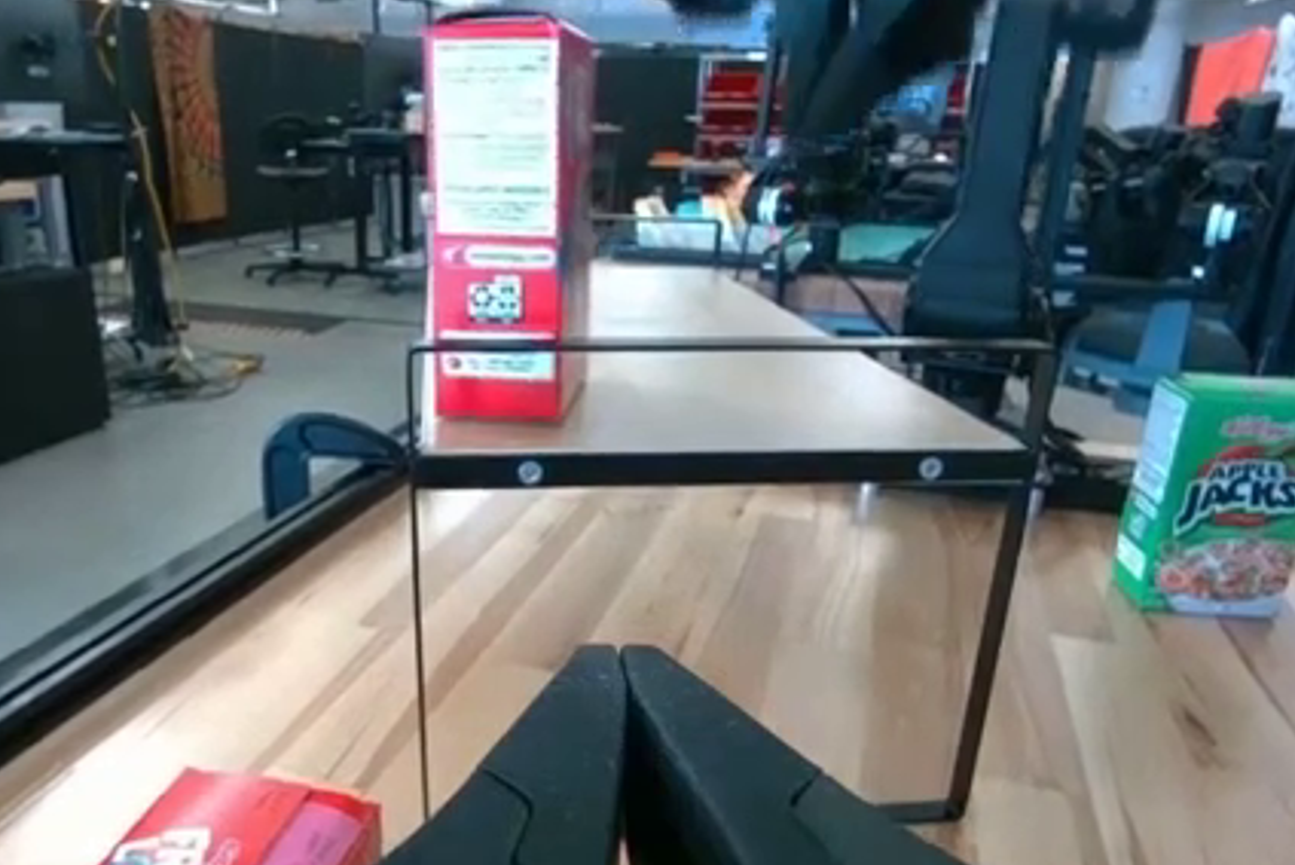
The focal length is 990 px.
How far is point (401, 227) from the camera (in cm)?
594.2
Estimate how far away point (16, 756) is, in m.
0.40
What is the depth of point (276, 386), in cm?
433.0
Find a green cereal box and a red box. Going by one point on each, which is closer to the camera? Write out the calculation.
Green cereal box: pixel (1241, 432), depth ≈ 50.4 cm
Red box: pixel (236, 832), depth ≈ 17.5 cm
Comparison: 17.5 < 50.4
Closer: red box
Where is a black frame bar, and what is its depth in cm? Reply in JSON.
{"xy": [520, 469], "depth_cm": 30.2}
